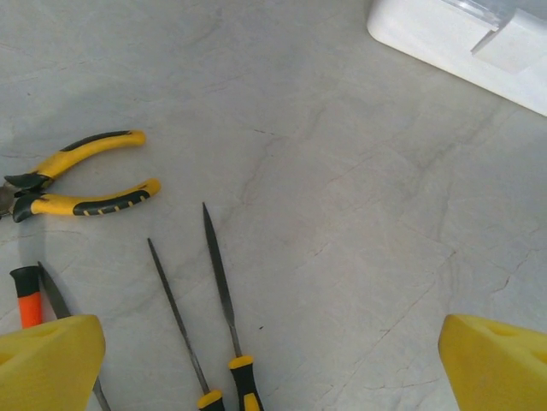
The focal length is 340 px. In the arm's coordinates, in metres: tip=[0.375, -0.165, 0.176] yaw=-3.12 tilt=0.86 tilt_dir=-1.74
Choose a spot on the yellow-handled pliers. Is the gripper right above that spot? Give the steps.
Yellow-handled pliers: at (23, 199)
Where the gripper would land: (224, 339)
Error right in the image ~ -0.140 m
Error up in the image ~ 0.088 m
Image right, in the arm's axes = (cos(yaw), sin(yaw)) = (cos(-3.12), sin(-3.12)) = (-1.000, -0.022)
Image up, in the arm's axes = (-sin(yaw), cos(yaw)) = (0.022, -1.000)
Move = error right * image right + error up * image up = -0.140 * (-1.000, -0.022) + 0.088 * (0.022, -1.000) = (0.142, -0.085) m
Goal = tip + move = (0.375, -0.165) + (0.142, -0.085) = (0.517, -0.250) m
Length of the move = sqrt(0.142**2 + (-0.085)**2) = 0.165 m
Lined up (within 0.02 m)? 0.165 >= 0.02, so no
